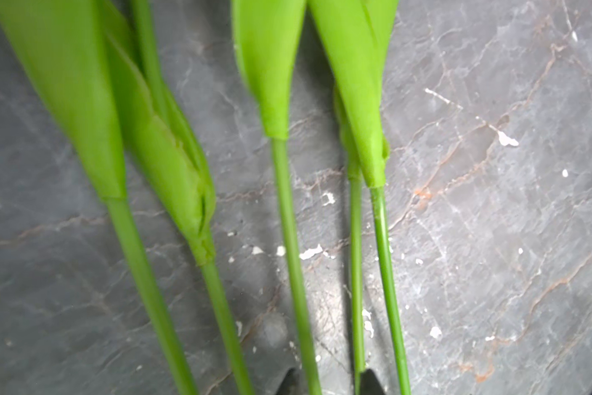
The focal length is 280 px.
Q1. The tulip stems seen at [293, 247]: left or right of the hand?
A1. left

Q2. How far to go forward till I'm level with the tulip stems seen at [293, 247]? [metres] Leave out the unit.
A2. 0.028

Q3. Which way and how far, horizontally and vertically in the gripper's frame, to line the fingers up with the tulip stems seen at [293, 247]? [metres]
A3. 0.015 left, then 0.030 up

